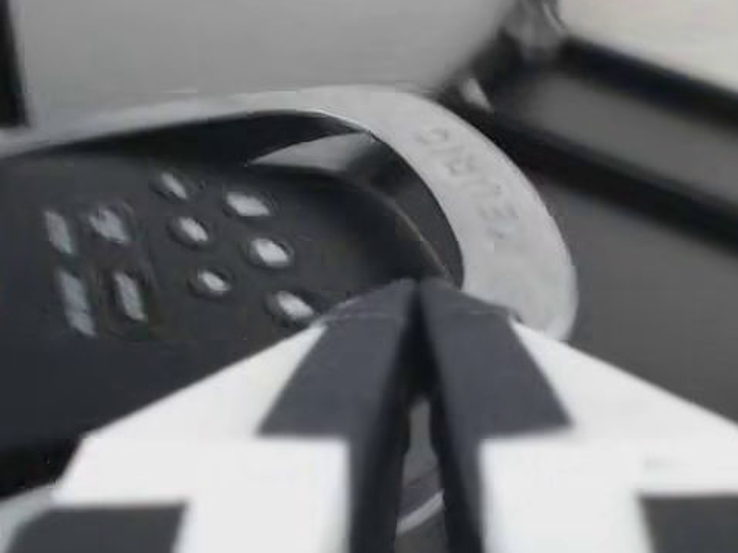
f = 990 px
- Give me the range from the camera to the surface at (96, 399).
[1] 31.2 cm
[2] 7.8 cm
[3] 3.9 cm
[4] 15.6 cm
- 4
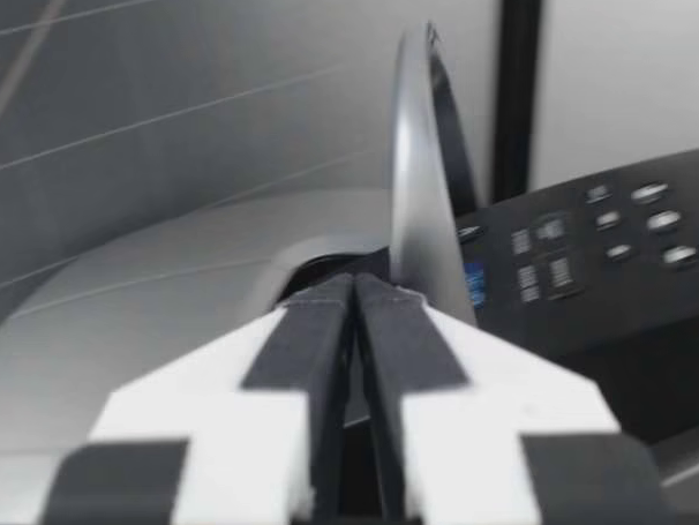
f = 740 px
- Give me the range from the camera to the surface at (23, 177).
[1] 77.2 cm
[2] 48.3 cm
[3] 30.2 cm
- 3
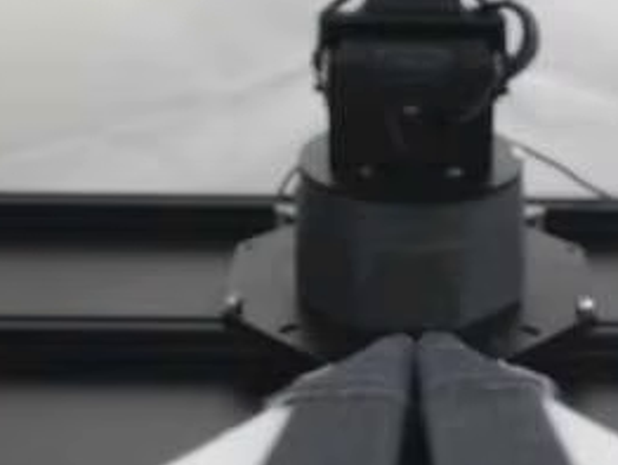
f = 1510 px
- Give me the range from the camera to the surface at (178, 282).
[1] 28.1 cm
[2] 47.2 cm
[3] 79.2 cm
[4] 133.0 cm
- 3
